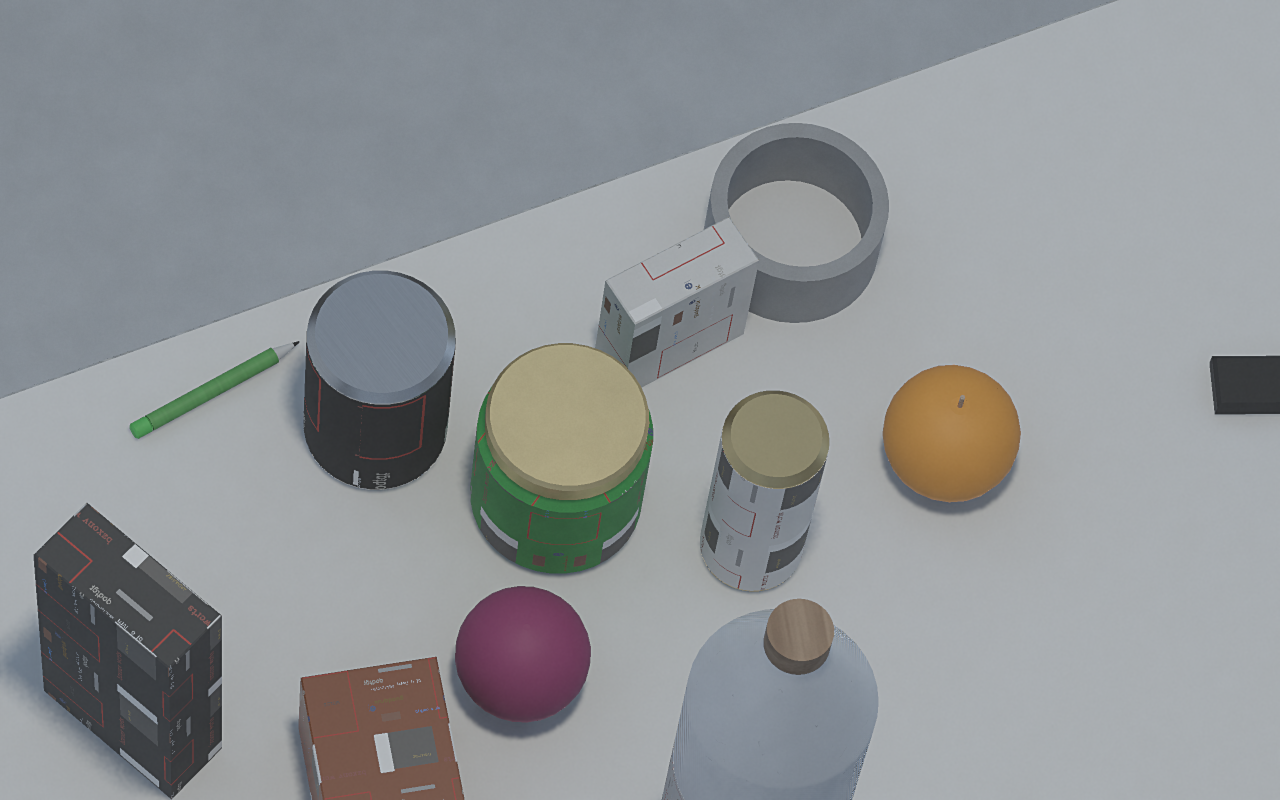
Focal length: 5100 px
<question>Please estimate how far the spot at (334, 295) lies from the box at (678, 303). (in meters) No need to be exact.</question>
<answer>0.2</answer>
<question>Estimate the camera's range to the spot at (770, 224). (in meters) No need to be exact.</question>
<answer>2.7</answer>
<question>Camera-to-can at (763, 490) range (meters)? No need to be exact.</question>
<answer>2.5</answer>
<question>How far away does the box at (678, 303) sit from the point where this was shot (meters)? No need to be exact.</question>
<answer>2.6</answer>
